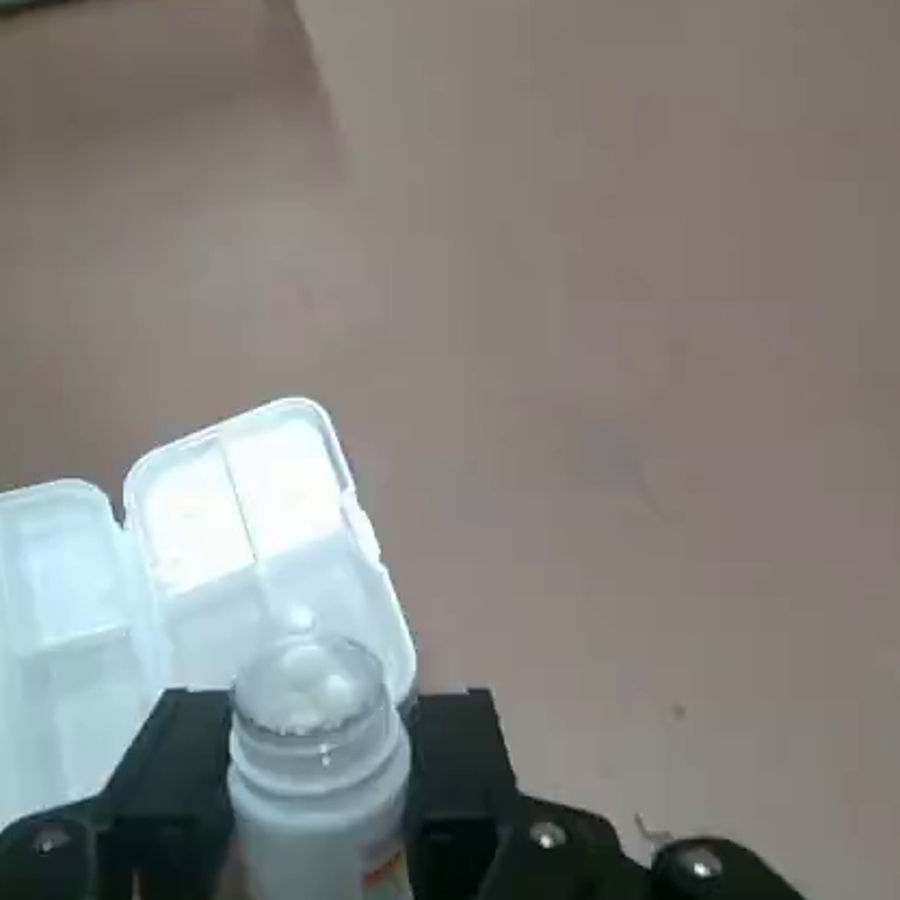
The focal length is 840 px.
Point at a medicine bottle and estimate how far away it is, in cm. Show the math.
Position in the image: (312, 859)
Edge pixels: (230, 793), (407, 788)
Apparent size = √((407 − 230)² + (793 − 788)²) = 177 px
True size ≈ 2.6 cm
Depth = focal length × true size / apparent size = 840 × 2.6 / 177 = 12.3 cm
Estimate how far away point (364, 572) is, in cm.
25.5
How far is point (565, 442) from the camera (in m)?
0.299
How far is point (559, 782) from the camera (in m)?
0.255
